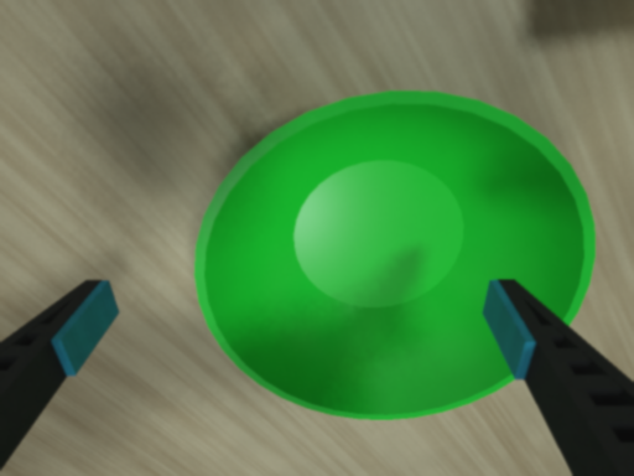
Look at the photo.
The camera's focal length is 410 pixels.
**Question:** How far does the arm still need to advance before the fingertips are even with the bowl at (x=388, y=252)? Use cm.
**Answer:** 4.1

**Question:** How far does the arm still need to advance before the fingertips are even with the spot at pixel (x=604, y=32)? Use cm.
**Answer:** 4.5

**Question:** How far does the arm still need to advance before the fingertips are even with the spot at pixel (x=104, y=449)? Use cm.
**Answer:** 4.4

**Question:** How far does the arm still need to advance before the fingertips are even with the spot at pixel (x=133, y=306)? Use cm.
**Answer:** 4.4

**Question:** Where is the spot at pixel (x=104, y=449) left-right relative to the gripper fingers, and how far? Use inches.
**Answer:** left 4.4

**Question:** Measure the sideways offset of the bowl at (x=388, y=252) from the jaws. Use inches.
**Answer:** right 1.2

